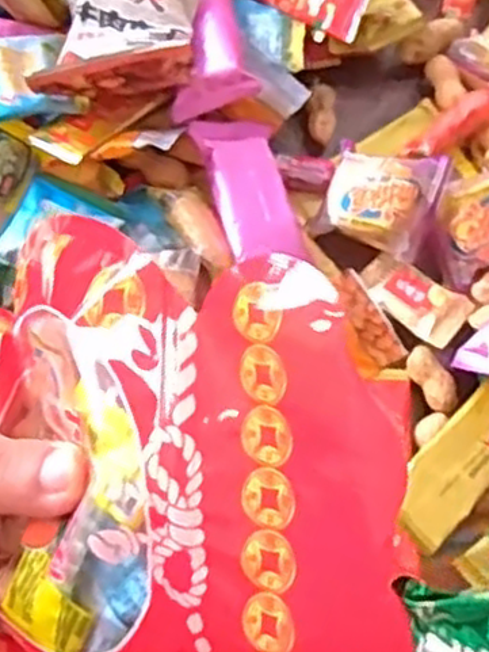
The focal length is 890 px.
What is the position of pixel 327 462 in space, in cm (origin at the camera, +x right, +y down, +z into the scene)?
(1.9, 3.2, 21.4)

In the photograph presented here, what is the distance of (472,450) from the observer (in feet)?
1.357

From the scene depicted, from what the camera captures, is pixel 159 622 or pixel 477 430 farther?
pixel 477 430

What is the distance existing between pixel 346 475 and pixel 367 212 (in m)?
0.242

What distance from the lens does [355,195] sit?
1.440 ft

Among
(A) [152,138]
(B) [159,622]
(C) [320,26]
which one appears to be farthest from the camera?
(C) [320,26]

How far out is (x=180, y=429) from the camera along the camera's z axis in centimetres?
22.5

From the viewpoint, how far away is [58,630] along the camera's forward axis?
26.5cm

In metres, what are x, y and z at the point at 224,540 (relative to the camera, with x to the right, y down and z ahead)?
(-0.005, 0.052, 0.221)

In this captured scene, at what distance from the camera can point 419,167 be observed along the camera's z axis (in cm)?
44.3

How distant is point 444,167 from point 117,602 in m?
0.276

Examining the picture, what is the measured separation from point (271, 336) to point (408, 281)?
0.818 ft

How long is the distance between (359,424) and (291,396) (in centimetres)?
1.7

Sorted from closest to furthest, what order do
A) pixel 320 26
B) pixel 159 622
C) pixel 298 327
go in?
pixel 298 327
pixel 159 622
pixel 320 26

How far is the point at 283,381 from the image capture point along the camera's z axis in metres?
0.212

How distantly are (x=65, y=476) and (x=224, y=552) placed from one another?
0.192 feet

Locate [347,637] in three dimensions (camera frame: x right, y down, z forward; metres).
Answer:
(0.024, 0.073, 0.216)

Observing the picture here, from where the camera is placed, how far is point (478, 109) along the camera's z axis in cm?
46.6

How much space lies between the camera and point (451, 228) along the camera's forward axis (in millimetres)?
448

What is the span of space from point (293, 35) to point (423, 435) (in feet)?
0.697

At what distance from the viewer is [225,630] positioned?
227 mm

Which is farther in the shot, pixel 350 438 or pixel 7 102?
pixel 7 102
